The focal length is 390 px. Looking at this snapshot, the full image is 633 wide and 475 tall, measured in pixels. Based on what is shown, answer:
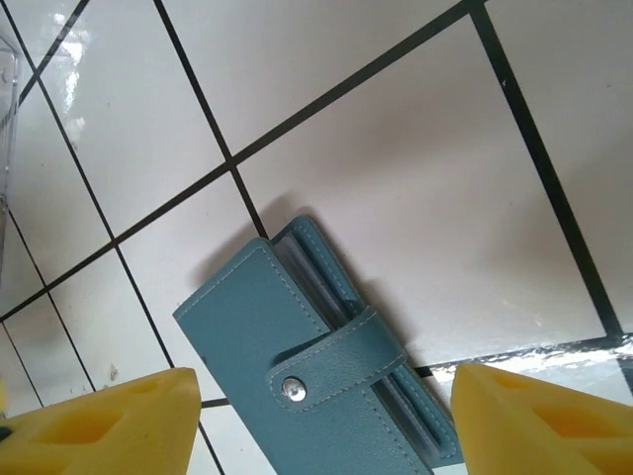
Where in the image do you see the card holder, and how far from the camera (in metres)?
[297,366], 0.140 metres

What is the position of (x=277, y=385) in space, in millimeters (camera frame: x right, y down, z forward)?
(-15, 54, 146)

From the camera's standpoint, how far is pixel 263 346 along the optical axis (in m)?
0.149

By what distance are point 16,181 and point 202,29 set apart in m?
0.188

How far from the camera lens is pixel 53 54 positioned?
0.198m

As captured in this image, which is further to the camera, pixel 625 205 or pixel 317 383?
pixel 317 383

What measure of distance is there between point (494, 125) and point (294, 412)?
119 millimetres

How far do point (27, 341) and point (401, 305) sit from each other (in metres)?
0.317

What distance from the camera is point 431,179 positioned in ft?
0.393

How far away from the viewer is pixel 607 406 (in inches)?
2.65

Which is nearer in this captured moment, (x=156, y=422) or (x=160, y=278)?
(x=156, y=422)

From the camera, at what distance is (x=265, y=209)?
6.10 inches

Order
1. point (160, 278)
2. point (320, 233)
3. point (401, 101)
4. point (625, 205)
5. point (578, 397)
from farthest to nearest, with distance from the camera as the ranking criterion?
point (160, 278)
point (320, 233)
point (401, 101)
point (625, 205)
point (578, 397)

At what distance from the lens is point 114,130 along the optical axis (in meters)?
0.189

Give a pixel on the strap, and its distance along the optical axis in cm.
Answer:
[341,348], 13.2 cm

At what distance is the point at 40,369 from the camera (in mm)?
310

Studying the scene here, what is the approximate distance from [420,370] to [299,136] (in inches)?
3.70

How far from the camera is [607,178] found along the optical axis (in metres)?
0.098

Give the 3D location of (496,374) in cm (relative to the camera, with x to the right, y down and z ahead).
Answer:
(3.8, 2.8, 8.1)
